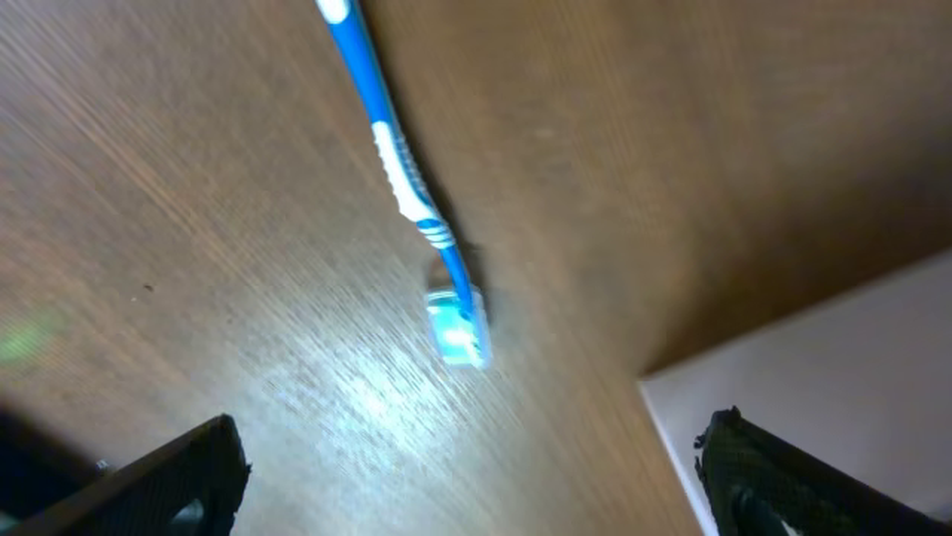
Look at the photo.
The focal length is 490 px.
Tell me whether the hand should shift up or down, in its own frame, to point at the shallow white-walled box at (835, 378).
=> In the gripper's frame, the vertical direction toward the shallow white-walled box at (835, 378) is down.
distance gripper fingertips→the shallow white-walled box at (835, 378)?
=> About 7.1 in from the shallow white-walled box at (835, 378).
